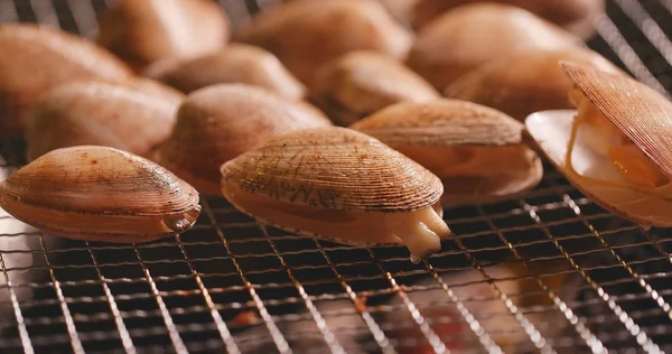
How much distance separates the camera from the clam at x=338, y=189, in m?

Roughly 0.249 m

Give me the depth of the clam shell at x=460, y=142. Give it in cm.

Roughly 27.0 cm

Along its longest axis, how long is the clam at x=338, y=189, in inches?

Roughly 1.7 in

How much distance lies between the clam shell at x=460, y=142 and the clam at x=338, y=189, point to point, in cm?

Roughly 3.4 cm

